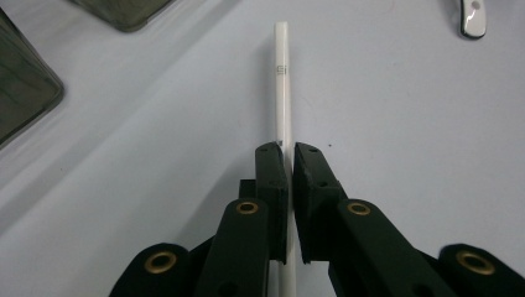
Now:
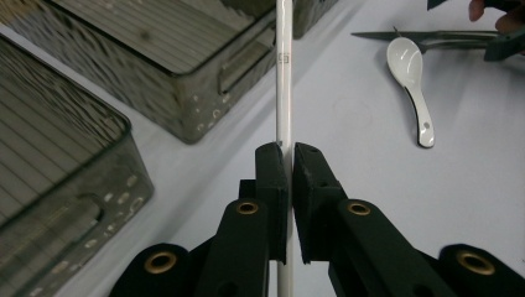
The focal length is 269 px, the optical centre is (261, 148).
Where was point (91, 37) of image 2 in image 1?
out of view
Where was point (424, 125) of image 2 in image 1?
[472, 6]
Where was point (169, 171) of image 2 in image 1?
[91, 67]
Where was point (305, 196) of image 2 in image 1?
on the gripper
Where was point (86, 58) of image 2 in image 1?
out of view
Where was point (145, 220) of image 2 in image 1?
[48, 133]
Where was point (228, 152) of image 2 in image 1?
[182, 43]
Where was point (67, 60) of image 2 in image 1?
out of view
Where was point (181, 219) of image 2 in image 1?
[104, 131]
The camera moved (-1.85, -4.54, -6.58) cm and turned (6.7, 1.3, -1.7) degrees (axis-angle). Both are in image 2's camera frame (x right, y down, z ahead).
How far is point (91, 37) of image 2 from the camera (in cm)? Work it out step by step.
Match in image 1: out of view, so can't triangulate
Depth: about 17.7 cm
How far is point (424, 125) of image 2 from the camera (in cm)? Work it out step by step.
Match in image 1: (472, 6)
Lens distortion: small
Corrected for the turn = (472, 6) rotated by (-6.7, -1.3, 1.7) degrees = (455, 52)
Disparity in y = 52 - 125 = -73 px
Pixels from centre = 52 - 148 = -96 px
Depth = (focal length * move down - pixels from centre * move ahead) / disparity = (269 * (-4.54) - (-96) * (-6.58)) / (-73) = (-1221.26 - 631.68) / (-73) = -1852.94 / (-73) = 25.4 cm
